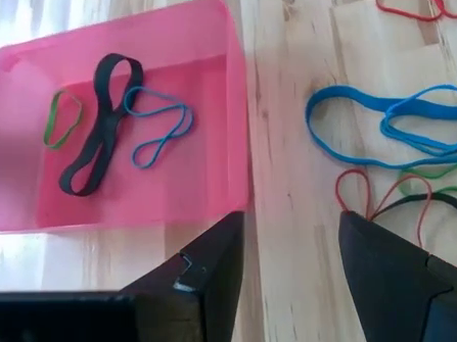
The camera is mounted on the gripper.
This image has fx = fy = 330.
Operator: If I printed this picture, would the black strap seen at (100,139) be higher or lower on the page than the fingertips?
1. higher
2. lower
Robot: 1
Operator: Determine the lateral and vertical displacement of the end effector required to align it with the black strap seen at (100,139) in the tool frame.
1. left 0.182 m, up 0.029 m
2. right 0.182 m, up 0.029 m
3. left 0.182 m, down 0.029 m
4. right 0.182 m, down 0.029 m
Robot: 3
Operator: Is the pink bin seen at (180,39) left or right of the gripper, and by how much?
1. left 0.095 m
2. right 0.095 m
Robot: 1
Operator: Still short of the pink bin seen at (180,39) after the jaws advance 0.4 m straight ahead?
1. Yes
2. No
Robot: 2
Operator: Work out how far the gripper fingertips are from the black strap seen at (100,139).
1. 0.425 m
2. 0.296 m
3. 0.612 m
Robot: 2
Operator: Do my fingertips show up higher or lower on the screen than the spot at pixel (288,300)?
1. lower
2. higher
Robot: 2
